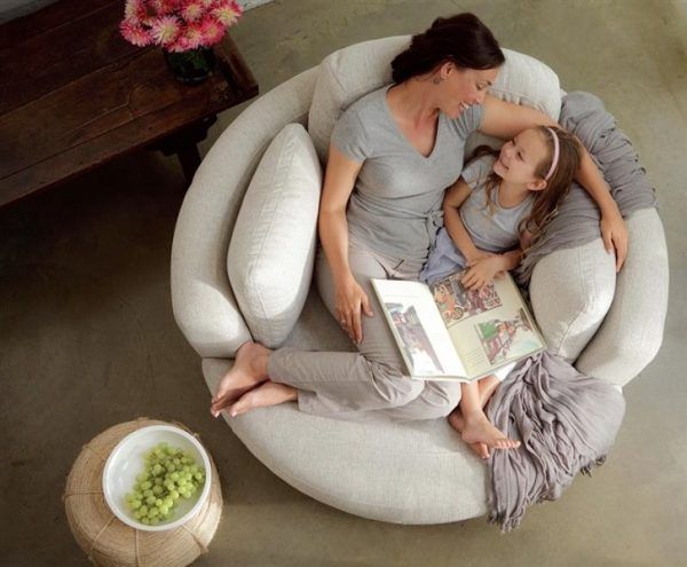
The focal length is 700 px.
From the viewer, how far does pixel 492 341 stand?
178 centimetres

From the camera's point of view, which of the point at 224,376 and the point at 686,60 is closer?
the point at 224,376

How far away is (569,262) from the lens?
5.57 feet

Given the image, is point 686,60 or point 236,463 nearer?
point 236,463

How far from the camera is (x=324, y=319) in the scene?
187 cm

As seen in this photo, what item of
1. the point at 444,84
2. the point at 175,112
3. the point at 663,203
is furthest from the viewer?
the point at 663,203

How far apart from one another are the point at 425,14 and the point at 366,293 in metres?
1.58

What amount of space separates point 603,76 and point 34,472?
2440 mm

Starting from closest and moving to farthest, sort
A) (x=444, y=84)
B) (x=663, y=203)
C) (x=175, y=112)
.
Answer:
1. (x=444, y=84)
2. (x=175, y=112)
3. (x=663, y=203)

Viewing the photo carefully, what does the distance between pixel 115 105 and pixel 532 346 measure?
1.32m

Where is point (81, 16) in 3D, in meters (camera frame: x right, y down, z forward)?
(-0.80, -0.82, 2.14)

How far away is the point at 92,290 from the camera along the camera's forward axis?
2271 millimetres

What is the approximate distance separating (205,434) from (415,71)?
1195 millimetres

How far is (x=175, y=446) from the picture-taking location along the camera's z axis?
5.75 ft

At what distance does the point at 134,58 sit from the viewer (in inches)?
80.9

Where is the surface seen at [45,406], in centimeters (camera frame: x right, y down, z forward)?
(-90, 37, 210)

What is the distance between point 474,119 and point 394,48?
10.7 inches

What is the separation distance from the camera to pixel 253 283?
161cm

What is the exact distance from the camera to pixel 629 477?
2.03 meters

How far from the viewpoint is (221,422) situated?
6.87ft

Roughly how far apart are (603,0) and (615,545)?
2155 mm

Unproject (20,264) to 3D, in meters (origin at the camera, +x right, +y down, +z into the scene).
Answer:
(-1.08, -0.06, 2.31)
